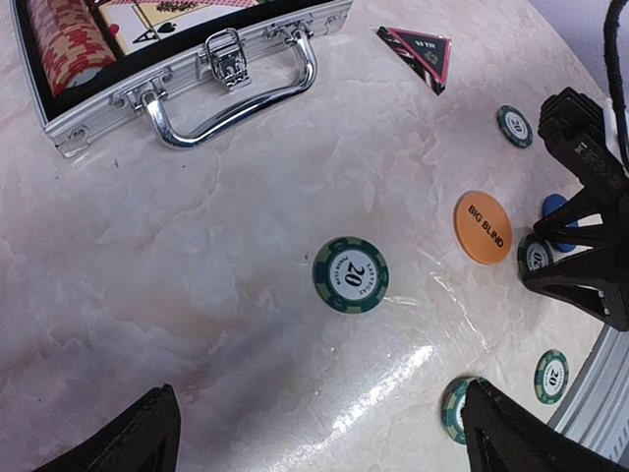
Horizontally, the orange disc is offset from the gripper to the right.
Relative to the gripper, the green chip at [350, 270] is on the right.
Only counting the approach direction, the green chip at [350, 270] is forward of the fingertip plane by 8.9 cm.
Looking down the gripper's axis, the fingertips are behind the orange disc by 12.8 cm.
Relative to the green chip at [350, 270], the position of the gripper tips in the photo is lower.
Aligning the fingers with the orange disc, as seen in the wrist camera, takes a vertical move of 0.5 cm up.
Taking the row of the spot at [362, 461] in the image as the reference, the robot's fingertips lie above it.
